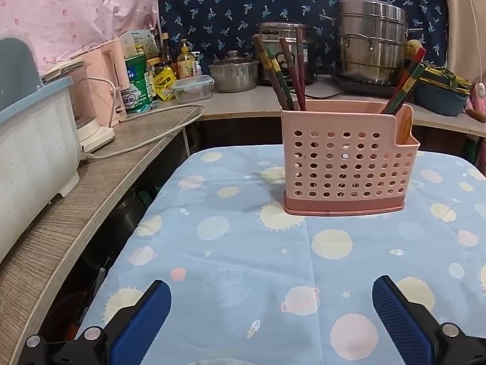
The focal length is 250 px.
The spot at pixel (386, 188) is 3.9 cm above the table.
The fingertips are 11.8 cm off the table.
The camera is 22.6 cm above the table.
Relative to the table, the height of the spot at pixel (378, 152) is 9.4 cm.
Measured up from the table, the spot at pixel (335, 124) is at 12.9 cm.
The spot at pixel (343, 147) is 9.9 cm above the table.
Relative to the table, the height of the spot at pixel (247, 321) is 0.0 cm.
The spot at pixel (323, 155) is 8.9 cm above the table.
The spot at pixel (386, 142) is 10.8 cm above the table.
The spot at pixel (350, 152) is 9.4 cm above the table.
